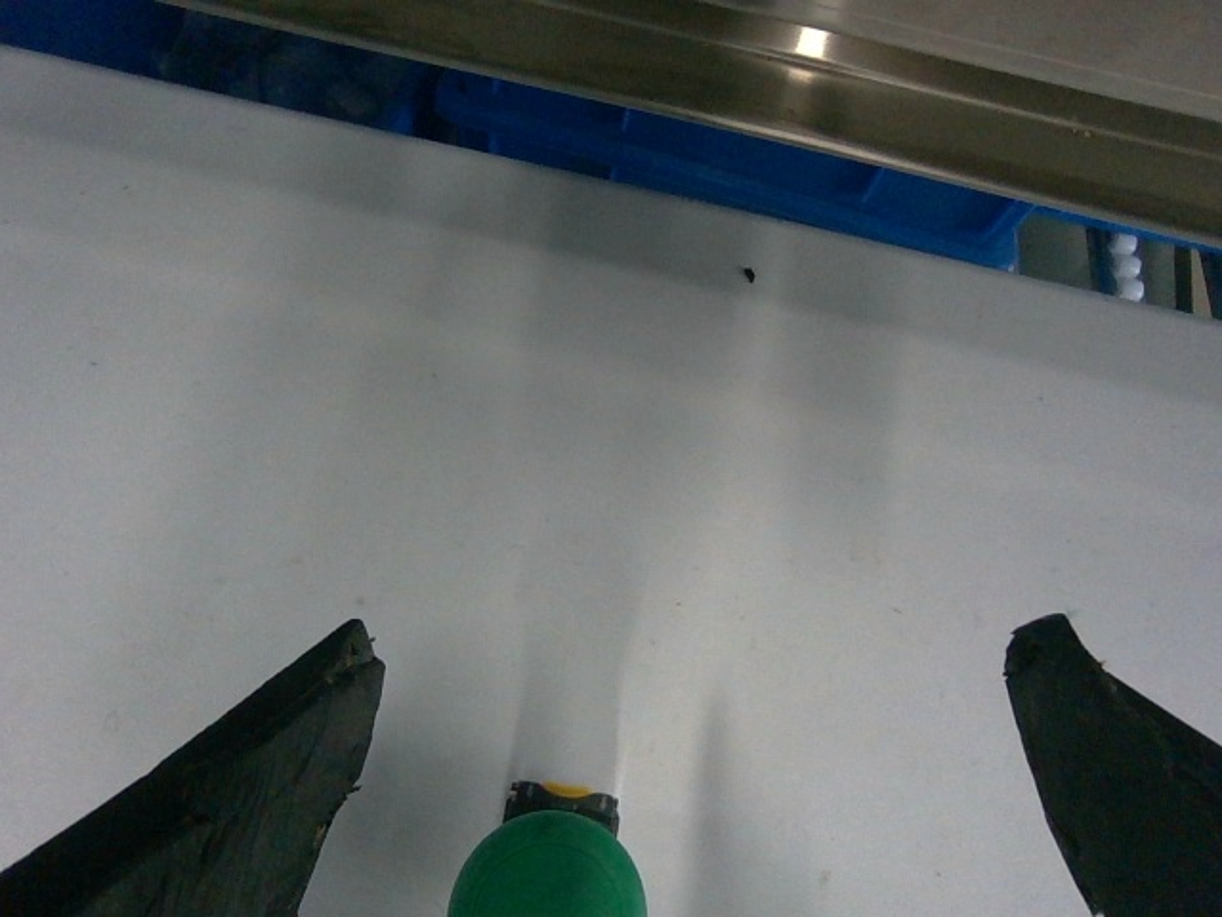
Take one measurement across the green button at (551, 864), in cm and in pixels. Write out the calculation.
True size ≈ 3.3 cm
Edge pixels: (464, 864), (634, 864)
Apparent size = 634 − 464 = 170 px
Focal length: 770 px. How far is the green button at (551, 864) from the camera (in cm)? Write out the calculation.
Depth = focal length × true size / apparent size = 770 × 3.3 / 170 = 14.9 cm
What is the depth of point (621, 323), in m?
0.264
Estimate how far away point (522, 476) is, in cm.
24.5
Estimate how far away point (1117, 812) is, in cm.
8.1
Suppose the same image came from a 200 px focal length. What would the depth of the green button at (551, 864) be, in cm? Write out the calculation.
Depth = focal length × true size / apparent size = 200 × 3.3 / 170 = 3.9 cm
